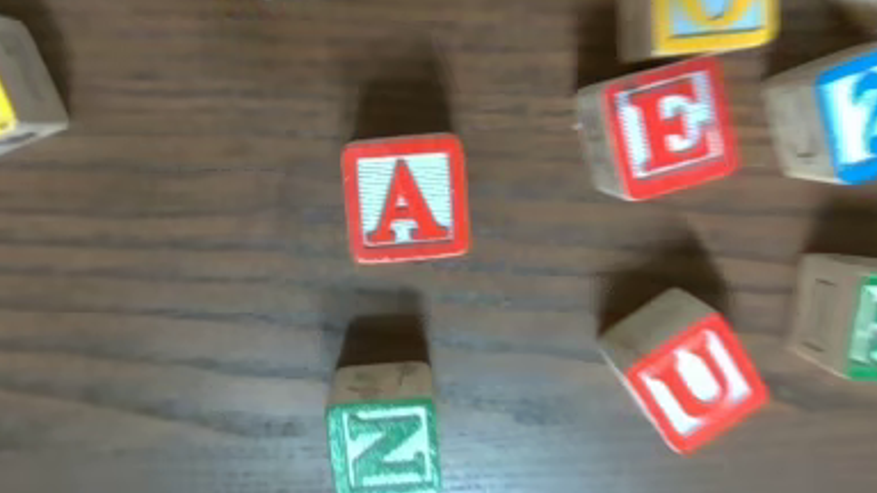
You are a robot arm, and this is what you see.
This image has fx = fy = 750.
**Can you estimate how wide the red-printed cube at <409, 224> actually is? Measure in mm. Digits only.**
30

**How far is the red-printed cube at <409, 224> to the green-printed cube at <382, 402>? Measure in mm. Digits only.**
48

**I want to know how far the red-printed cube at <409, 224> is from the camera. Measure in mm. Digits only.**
186

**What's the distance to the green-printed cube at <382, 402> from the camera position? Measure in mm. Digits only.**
196

